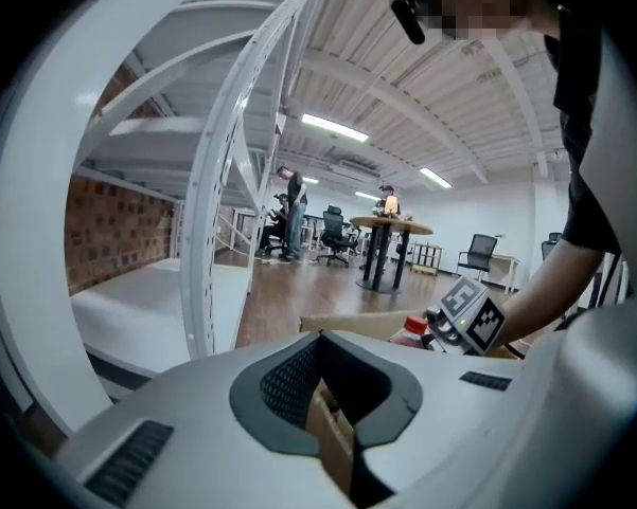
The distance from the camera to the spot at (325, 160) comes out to 4.15 m.
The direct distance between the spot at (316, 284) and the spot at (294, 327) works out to 0.82 m.
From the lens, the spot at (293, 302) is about 1.08 m away.
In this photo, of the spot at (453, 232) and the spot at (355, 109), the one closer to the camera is the spot at (355, 109).
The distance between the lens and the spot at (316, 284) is 1.58 m.
